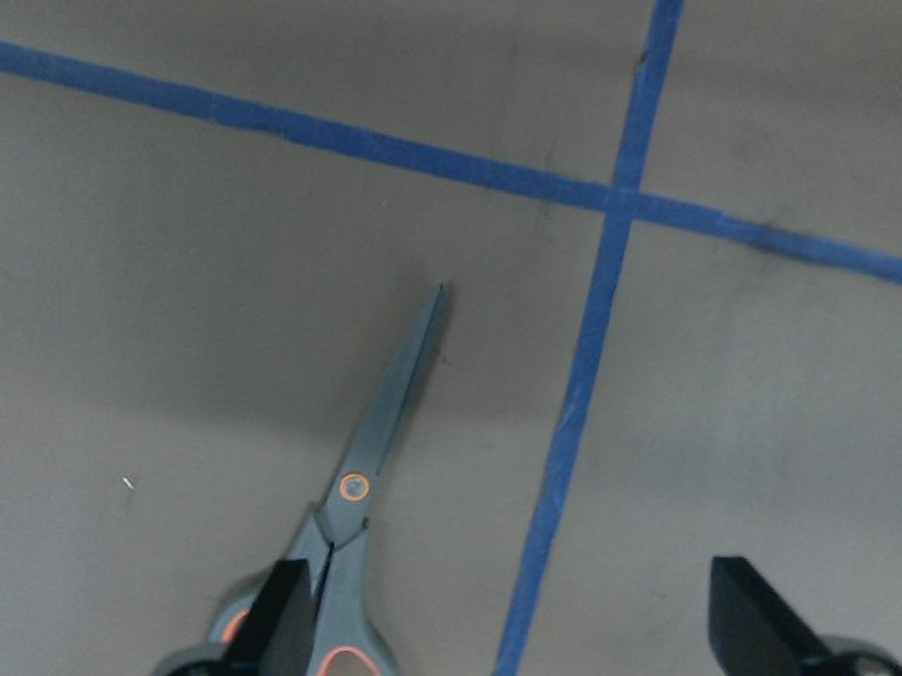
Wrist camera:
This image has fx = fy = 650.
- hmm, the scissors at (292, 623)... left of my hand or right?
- Left
